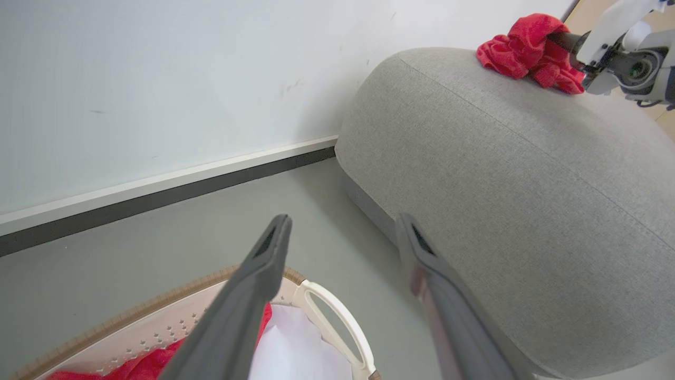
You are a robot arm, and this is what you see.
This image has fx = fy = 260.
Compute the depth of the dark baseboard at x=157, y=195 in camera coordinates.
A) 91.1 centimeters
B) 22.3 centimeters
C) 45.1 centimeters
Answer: C) 45.1 centimeters
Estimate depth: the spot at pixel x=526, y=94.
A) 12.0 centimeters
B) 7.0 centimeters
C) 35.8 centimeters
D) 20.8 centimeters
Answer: C) 35.8 centimeters
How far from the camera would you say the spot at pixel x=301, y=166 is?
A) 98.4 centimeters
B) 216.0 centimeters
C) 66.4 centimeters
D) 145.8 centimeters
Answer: C) 66.4 centimeters
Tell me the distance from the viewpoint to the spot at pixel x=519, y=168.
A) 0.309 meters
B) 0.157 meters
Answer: A) 0.309 meters
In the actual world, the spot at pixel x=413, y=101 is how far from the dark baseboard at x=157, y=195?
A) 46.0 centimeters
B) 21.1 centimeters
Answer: A) 46.0 centimeters
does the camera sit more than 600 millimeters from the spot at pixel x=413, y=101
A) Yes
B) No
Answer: B) No
